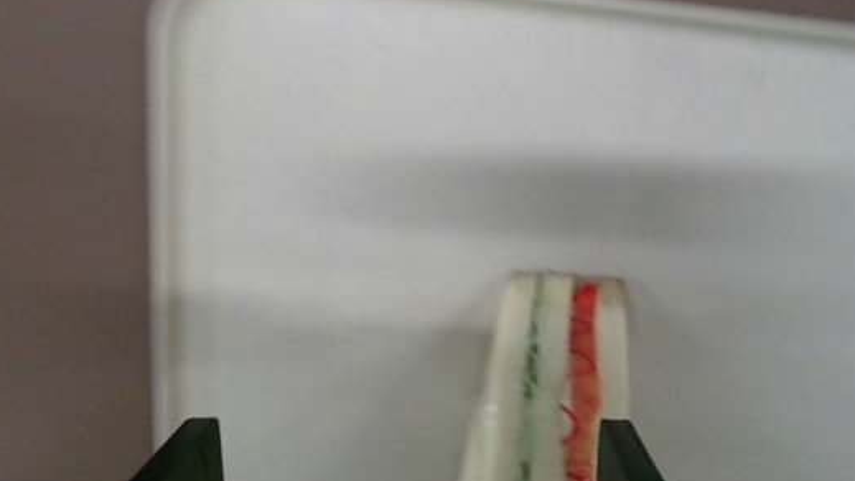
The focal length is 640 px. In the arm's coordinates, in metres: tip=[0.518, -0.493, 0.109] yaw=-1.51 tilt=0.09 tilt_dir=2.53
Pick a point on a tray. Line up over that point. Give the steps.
Tray: at (379, 140)
Going straight down, the gripper lands at: (446, 288)
Error right in the picture ≈ -0.025 m
Error up in the picture ≈ 0.062 m
Picture right, in the arm's axes = (cos(yaw), sin(yaw)) = (cos(-1.51), sin(-1.51)) = (0.061, -0.998)
Picture up, in the arm's axes = (-sin(yaw), cos(yaw)) = (0.998, 0.061)
Move = error right × picture right + error up × picture up = -0.025 × (0.061, -0.998) + 0.062 × (0.998, 0.061) = (0.060, 0.029) m
Target = tip + move = (0.518, -0.493) + (0.060, 0.029) = (0.578, -0.464) m
Length of the move = √(0.060² + 0.029²) = 0.067 m
Already lined up (within 0.02 m)? 0.067 ≥ 0.02, so no
